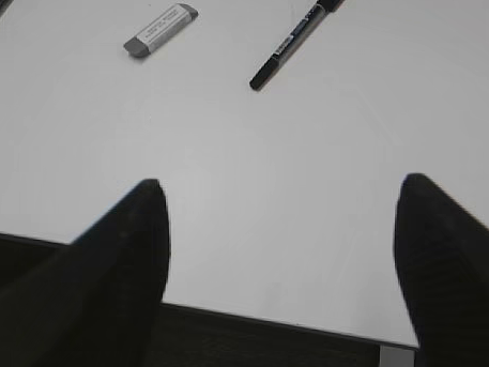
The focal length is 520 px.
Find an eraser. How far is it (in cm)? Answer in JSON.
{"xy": [161, 29], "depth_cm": 40.7}
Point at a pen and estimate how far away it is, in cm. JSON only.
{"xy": [304, 29], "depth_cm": 40.9}
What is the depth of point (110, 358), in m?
0.09
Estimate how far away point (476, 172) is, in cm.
35.5
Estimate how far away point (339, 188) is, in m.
0.35
